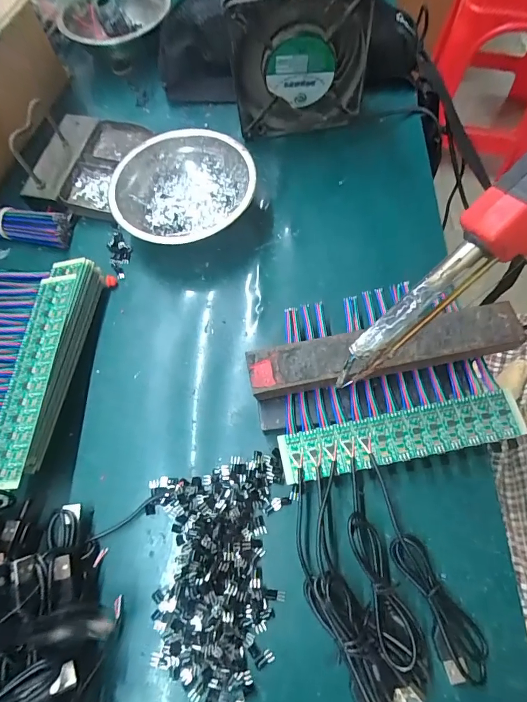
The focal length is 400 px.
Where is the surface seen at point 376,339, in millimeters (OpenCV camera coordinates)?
(65, -6, 226)

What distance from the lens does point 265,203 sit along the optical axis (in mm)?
378

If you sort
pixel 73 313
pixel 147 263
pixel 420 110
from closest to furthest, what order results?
pixel 73 313 < pixel 147 263 < pixel 420 110

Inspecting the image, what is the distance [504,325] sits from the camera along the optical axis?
0.902 ft

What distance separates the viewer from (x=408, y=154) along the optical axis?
388mm

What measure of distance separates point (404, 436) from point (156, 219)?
0.916 ft

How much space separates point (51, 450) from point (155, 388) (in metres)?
0.087

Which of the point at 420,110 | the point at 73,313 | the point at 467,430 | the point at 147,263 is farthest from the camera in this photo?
the point at 420,110

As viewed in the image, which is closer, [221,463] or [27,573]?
[27,573]

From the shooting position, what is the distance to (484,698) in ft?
0.731

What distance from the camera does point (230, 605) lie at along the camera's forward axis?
0.809ft

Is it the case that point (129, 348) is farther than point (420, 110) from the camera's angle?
No

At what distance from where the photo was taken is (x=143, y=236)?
32.5 cm

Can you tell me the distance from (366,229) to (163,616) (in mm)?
337

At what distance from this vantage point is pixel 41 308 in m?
0.310

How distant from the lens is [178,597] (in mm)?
254

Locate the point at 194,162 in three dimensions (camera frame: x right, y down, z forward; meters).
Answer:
(-0.066, -0.181, 0.381)

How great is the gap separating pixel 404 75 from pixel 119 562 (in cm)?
52.4

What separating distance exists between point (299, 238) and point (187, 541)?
0.262 m

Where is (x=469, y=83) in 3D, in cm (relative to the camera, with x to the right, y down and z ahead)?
(67.6, -88.1, 130.4)

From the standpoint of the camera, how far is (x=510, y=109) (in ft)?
4.568

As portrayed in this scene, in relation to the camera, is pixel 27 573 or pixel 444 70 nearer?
pixel 27 573

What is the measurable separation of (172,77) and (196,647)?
50.9 cm
